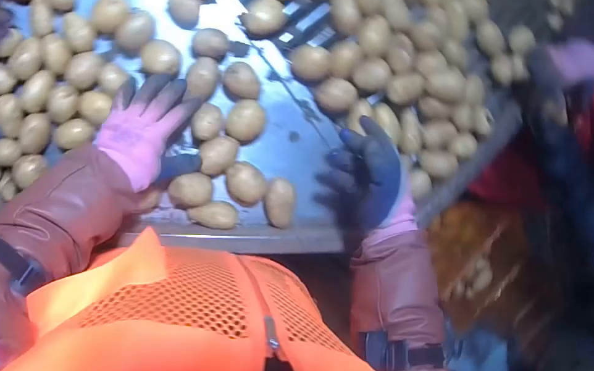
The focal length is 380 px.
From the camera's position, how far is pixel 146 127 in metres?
0.439

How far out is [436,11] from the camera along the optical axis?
21.81 inches

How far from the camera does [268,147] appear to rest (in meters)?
0.559

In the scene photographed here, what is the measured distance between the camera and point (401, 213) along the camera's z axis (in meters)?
0.437

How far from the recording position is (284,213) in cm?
55.0

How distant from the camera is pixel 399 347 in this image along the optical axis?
1.278 ft

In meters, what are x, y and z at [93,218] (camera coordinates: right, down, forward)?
(-0.200, 0.035, 0.340)

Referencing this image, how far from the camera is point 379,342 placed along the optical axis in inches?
14.99

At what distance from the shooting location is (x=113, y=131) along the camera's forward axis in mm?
419

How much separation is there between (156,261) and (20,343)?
5.47 inches

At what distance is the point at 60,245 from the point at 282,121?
0.357m

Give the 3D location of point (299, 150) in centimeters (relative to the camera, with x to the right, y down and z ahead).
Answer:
(0.4, -5.3, 57.5)

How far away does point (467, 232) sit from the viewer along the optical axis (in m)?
1.006

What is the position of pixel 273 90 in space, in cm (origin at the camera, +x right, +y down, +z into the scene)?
(-3.1, -13.7, 54.5)
